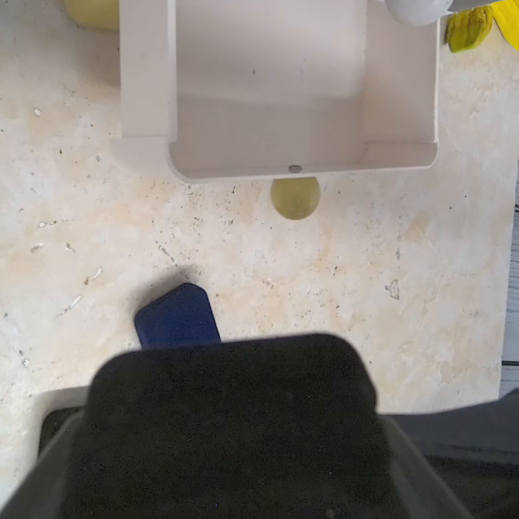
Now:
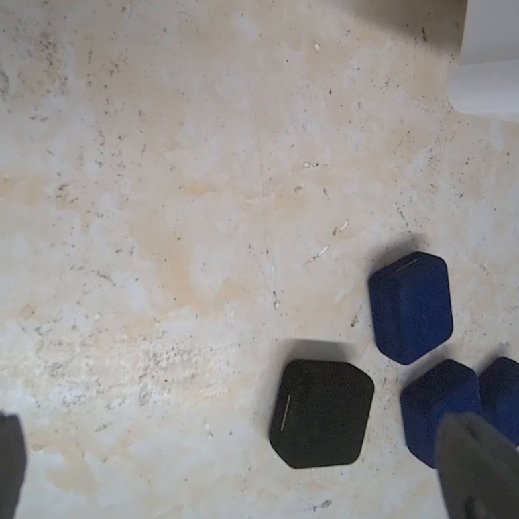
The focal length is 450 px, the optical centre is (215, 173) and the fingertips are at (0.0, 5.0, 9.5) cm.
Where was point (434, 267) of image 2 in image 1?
[191, 298]
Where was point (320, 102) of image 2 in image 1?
[49, 163]
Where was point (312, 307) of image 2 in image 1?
[71, 356]
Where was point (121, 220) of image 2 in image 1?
out of view
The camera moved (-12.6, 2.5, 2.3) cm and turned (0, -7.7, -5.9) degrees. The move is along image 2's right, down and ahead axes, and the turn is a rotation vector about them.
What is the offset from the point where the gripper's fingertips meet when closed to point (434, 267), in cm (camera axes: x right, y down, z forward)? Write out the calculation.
Match in image 1: (191, 298)
Lens distortion: small
Without the rotation = (191, 298) rotated by (0, 7.7, 5.9) degrees = (239, 298)
Parallax in x = 239 - 434 = -195 px
Pixels from centre = 239 - 215 = 24 px
Depth = (focal length * move right - pixels from centre * move ahead) / parallax = (450 * (-12.6) - 24 * 2.3) / (-195) = (-5670 - 55.2) / (-195) = -5725.2 / (-195) = 29.4 cm
Right of the camera ~ 14.2 cm
Down from the camera ~ 5.7 cm
From the fingertips = (right, down, depth) - fingertips = (14.2, 5.7, 29.4) - (0.0, 5.0, 9.5) = (14.2, 0.7, 19.9) cm
Between the fingers? no
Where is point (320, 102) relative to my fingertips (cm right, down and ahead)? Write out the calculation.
Match in image 1: (49, 163)
Lens distortion: small
Without the rotation = (49, 163) rotated by (0, 7.7, 5.9) degrees = (117, 150)
Parallax in x = 117 - 320 = -203 px
Pixels from centre = 117 - 215 = -98 px
Depth = (focal length * move right - pixels from centre * move ahead) / parallax = (450 * (-12.6) - (-98) * 2.3) / (-203) = (-5670 - (-225.4)) / (-203) = -5444.6 / (-203) = 26.8 cm
Right of the camera ~ 6.2 cm
Down from the camera ~ -3.9 cm
From the fingertips = (right, down, depth) - fingertips = (6.2, -3.9, 26.8) - (0.0, 5.0, 9.5) = (6.2, -8.9, 17.3) cm
Between the fingers? no
